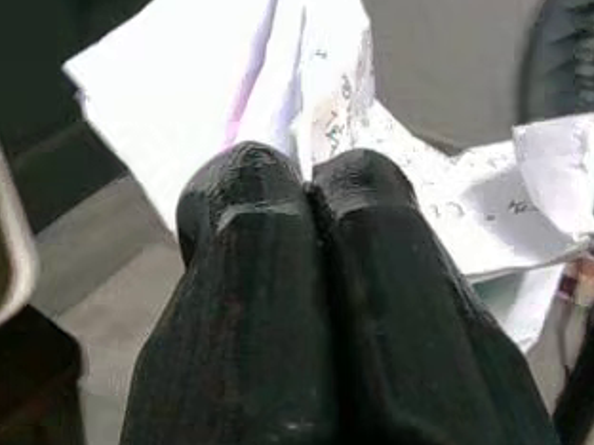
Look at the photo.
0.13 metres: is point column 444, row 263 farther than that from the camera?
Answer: No.
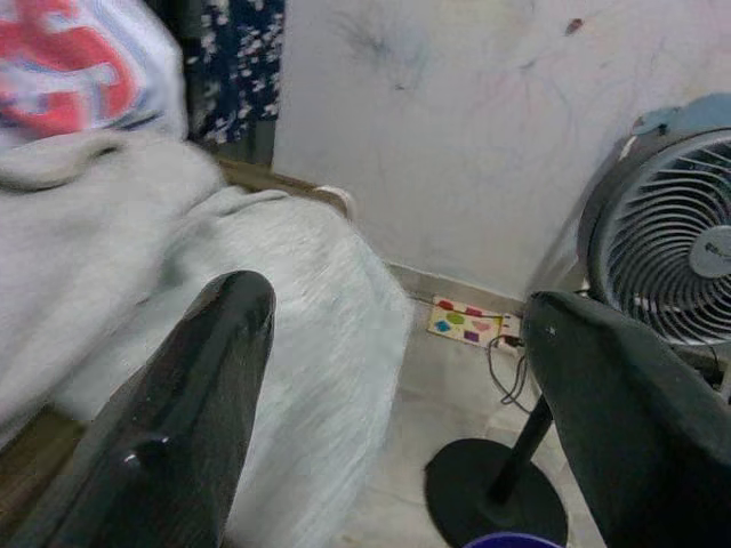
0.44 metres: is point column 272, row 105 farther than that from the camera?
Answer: Yes.
